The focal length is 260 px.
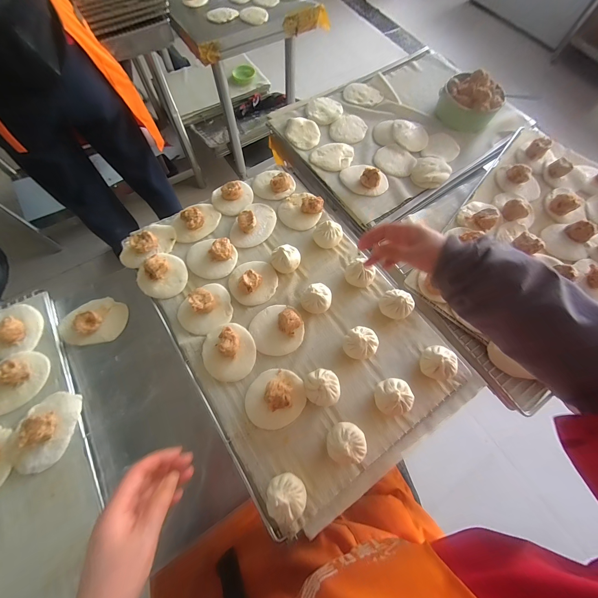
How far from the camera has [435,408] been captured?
16.86 inches

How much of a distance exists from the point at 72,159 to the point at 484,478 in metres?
1.999

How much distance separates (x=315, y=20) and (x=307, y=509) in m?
1.453

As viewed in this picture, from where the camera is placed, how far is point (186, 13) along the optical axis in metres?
0.893

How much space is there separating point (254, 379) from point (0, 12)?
836mm

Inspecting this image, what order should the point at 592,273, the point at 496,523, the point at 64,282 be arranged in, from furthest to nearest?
the point at 64,282
the point at 496,523
the point at 592,273

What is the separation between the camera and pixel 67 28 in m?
0.600

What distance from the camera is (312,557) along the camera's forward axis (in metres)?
0.365

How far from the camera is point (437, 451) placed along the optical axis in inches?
49.35

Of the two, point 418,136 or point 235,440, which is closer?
point 235,440

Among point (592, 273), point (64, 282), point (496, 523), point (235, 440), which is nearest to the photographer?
point (235, 440)

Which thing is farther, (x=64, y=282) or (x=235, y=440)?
(x=64, y=282)

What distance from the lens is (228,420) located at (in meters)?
0.414

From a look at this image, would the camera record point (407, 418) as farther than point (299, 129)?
No

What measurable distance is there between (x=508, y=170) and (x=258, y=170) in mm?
1179

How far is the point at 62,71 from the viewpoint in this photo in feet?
1.999

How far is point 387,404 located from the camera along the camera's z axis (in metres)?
0.404

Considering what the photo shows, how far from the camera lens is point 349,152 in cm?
62.5

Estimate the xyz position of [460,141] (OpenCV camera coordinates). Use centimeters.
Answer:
(40.6, -39.6, 66.1)

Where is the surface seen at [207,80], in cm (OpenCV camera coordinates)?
(-51.1, -122.0, 146.7)

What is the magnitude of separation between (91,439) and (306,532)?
37.3 centimetres

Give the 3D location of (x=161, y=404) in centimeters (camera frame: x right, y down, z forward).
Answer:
(-23.1, 17.8, 44.4)

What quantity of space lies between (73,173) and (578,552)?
216.8cm
